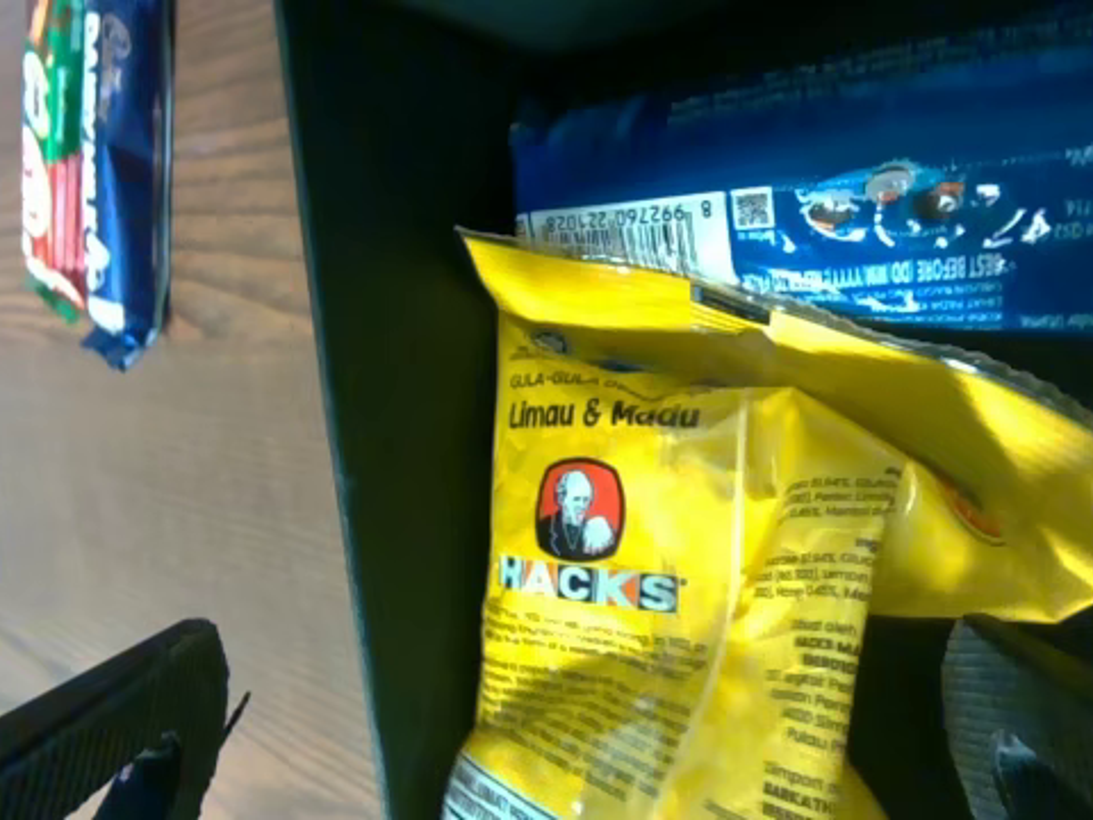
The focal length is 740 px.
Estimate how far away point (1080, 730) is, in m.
0.067
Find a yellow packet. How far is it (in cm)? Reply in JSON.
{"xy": [729, 513], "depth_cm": 10.9}
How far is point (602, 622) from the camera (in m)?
0.118
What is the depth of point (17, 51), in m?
0.320
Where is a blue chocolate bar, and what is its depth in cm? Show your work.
Location: (1032, 174)
Endpoints: (910, 44), (910, 322)
Size in the image = 322 − 44 = 278 px
Real size ≈ 3.8 cm
Distance = focal length × real size / size in the image = 740 × 3.8 / 278 = 10.1 cm
